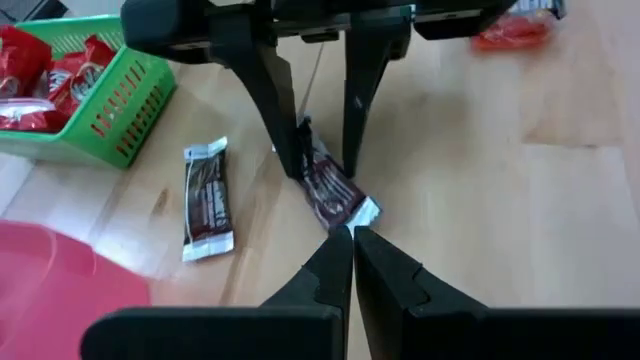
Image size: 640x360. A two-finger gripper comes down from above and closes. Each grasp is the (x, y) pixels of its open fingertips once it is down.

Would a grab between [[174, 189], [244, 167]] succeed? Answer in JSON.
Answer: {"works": true}

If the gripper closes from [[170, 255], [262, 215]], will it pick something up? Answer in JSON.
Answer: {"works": false, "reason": "slips"}

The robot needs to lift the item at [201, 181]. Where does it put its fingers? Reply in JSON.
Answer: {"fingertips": [[177, 201], [244, 174]]}

